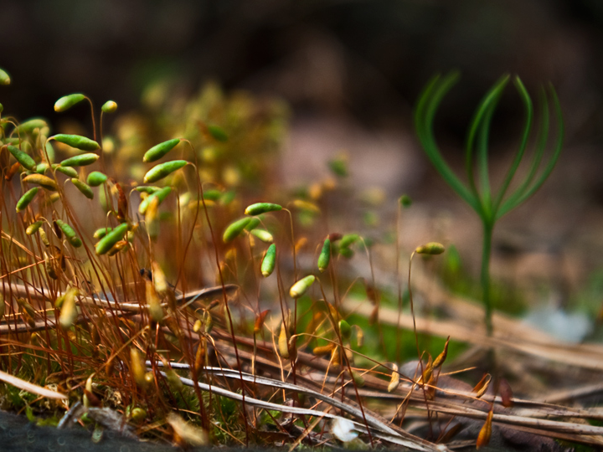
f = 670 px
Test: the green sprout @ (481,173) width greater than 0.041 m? no
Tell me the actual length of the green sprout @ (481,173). 0.047 m
